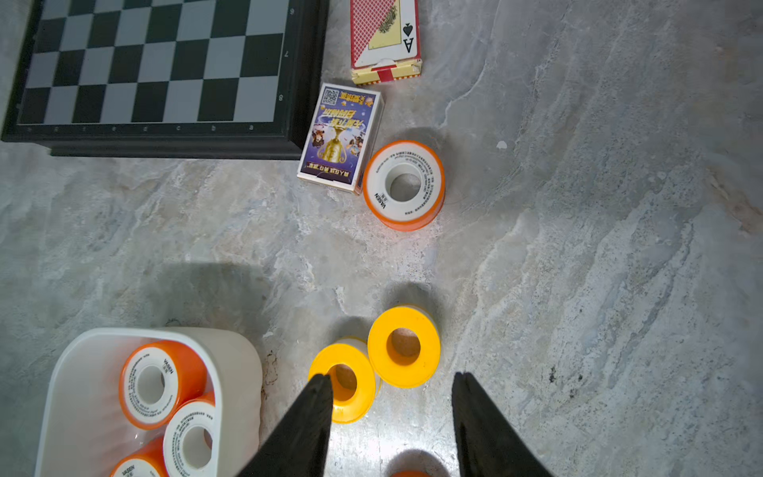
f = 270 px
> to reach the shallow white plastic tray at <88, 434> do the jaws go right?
No
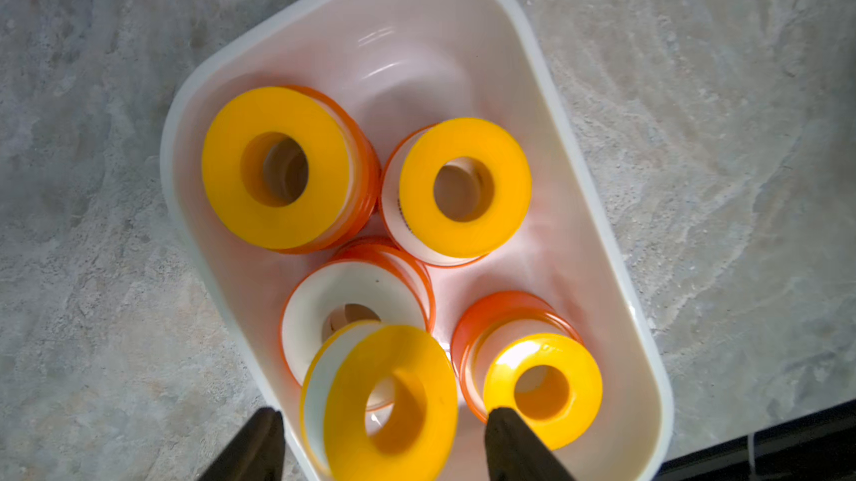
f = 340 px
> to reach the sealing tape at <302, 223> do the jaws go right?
No
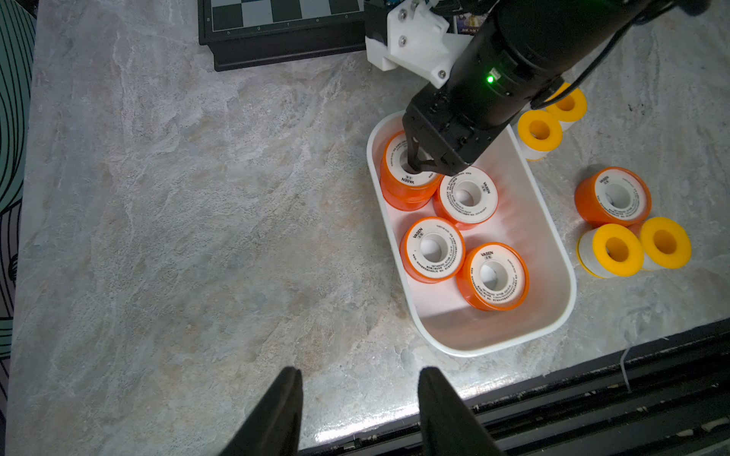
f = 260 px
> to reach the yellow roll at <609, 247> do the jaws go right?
Yes
